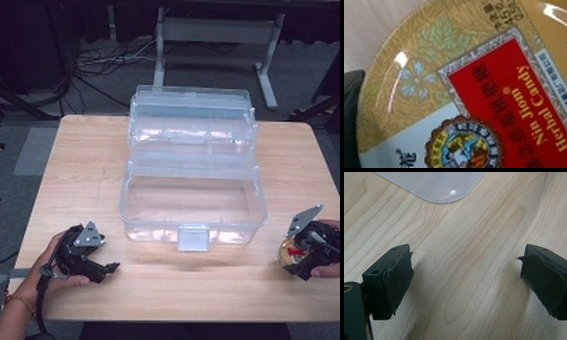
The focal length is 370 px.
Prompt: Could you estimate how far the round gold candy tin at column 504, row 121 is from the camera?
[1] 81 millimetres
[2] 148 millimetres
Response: 1

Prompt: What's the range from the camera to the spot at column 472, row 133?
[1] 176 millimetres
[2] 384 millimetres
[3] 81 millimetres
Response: 3

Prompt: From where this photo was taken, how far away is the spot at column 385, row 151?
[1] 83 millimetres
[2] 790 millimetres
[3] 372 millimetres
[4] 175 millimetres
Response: 1

